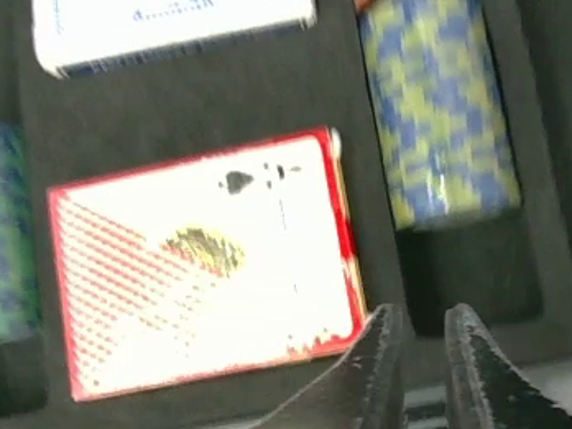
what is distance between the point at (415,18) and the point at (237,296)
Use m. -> 0.098m
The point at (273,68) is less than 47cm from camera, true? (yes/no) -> yes
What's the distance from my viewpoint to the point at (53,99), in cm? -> 25.4cm
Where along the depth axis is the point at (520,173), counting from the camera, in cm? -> 21.0cm
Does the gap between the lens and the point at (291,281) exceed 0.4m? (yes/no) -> no
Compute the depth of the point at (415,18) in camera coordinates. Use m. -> 0.210m
